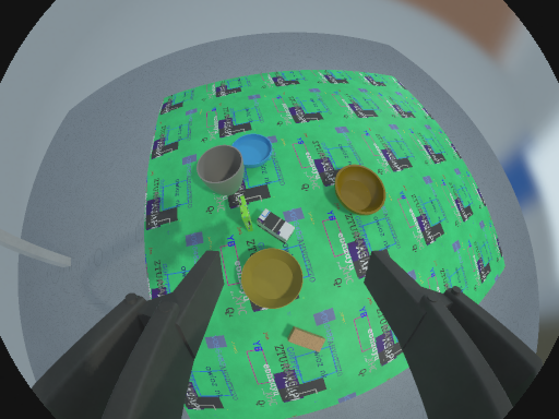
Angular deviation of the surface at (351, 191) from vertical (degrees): 90
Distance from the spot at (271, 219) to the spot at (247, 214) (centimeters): 5
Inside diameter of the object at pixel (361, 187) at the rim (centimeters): 10
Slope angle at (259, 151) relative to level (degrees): 0
